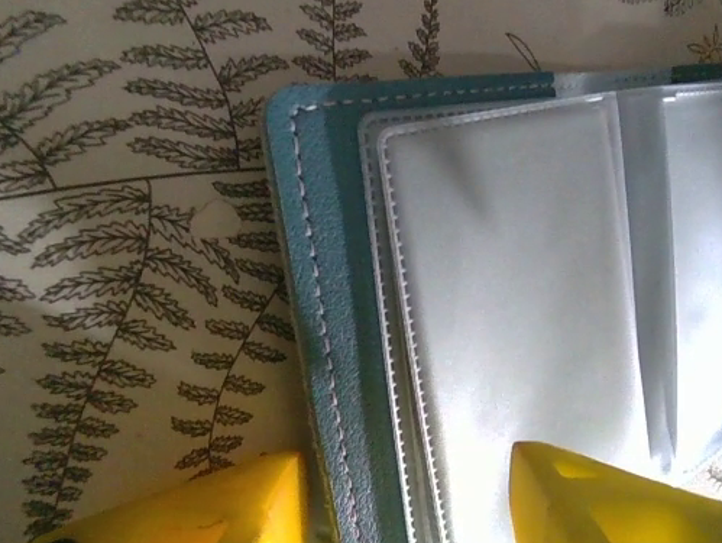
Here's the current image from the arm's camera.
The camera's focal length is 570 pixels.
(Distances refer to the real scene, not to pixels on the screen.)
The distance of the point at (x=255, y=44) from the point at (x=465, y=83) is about 3.6cm.
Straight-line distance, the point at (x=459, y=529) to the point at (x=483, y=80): 8.2cm.
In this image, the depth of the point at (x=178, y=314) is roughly 8.5cm.
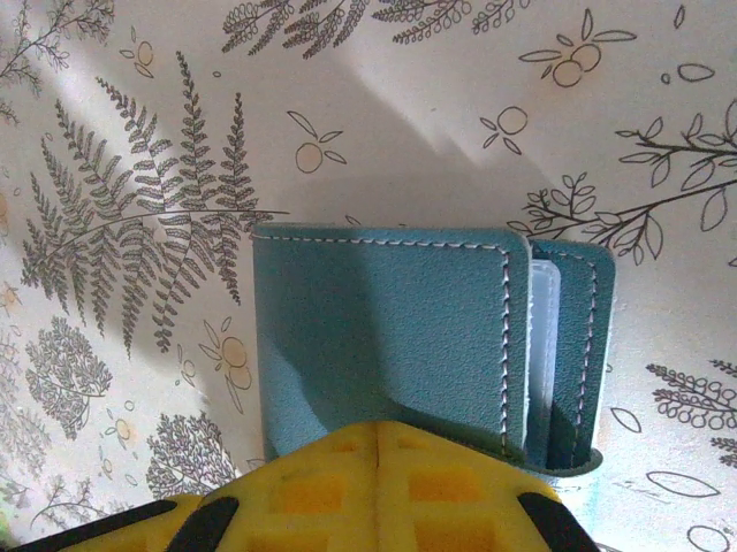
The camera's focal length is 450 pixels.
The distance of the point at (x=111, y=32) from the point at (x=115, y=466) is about 17.1cm.
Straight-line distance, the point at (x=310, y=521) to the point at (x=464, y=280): 4.6cm.
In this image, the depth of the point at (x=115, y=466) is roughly 19.2cm.
